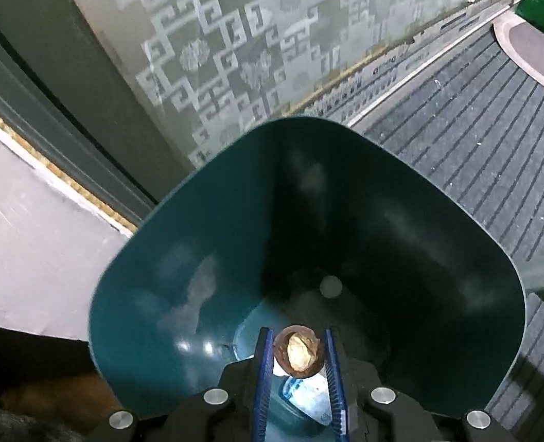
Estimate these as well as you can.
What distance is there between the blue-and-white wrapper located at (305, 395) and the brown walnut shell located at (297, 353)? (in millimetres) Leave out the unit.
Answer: 293
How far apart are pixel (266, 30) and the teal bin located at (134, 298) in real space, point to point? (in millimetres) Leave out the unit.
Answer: 264
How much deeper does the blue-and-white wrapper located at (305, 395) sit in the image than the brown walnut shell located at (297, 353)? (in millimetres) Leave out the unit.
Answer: 238
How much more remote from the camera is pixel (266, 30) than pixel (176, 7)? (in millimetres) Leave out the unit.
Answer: 77
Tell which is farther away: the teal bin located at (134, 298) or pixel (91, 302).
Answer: teal bin located at (134, 298)
